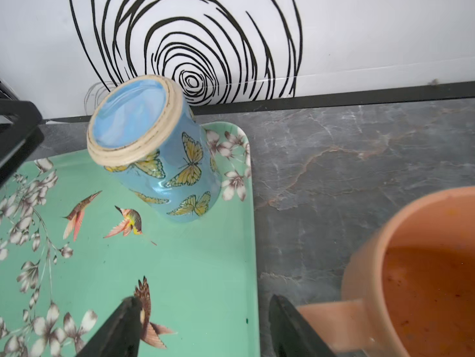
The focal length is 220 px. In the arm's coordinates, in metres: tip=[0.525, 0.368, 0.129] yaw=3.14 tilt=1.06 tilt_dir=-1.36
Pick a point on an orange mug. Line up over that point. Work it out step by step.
Orange mug: pixel (428, 310)
Where the gripper would land: (248, 316)
Error right in the image: about 0.118 m
Error up in the image: about 0.000 m
Image right, in the arm's axes = (cos(yaw), sin(yaw)) = (cos(3.14), sin(3.14)) = (-1.000, 0.002)
Image up, in the arm's axes = (-sin(yaw), cos(yaw)) = (-0.002, -1.000)
Move = error right * image right + error up * image up = 0.118 * (-1.000, 0.002) + 0.000 * (-0.002, -1.000) = (-0.118, 0.000) m
Target = tip + move = (0.525, 0.368) + (-0.118, 0.000) = (0.407, 0.368) m
Length of the move = sqrt((-0.118)^2 + 0.000^2) = 0.118 m
Lined up before the move (within 0.02 m)? 0.118 >= 0.02, so no
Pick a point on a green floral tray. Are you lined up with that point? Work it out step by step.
Green floral tray: pixel (29, 290)
Where the gripper would land: (248, 316)
Error right in the image: about -0.264 m
Error up in the image: about 0.032 m
Image right, in the arm's axes = (cos(yaw), sin(yaw)) = (cos(3.14), sin(3.14)) = (-1.000, 0.002)
Image up, in the arm's axes = (-sin(yaw), cos(yaw)) = (-0.002, -1.000)
Move = error right * image right + error up * image up = -0.264 * (-1.000, 0.002) + 0.032 * (-0.002, -1.000) = (0.264, -0.033) m
Target = tip + move = (0.525, 0.368) + (0.264, -0.033) = (0.789, 0.335) m
Length of the move = sqrt(0.264^2 + (-0.033)^2) = 0.266 m
Lined up (within 0.02 m)? 0.266 >= 0.02, so no
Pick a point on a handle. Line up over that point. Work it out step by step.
Handle: pixel (340, 322)
Where the gripper would land: (248, 316)
Error right in the image: about 0.055 m
Error up in the image: about -0.006 m
Image right, in the arm's axes = (cos(yaw), sin(yaw)) = (cos(3.14), sin(3.14)) = (-1.000, 0.002)
Image up, in the arm's axes = (-sin(yaw), cos(yaw)) = (-0.002, -1.000)
Move = error right * image right + error up * image up = 0.055 * (-1.000, 0.002) + (-0.006) * (-0.002, -1.000) = (-0.055, 0.006) m
Target = tip + move = (0.525, 0.368) + (-0.055, 0.006) = (0.470, 0.374) m
Length of the move = sqrt((-0.055)^2 + 0.006^2) = 0.055 m
Lined up before the move (within 0.02 m)? 0.055 >= 0.02, so no
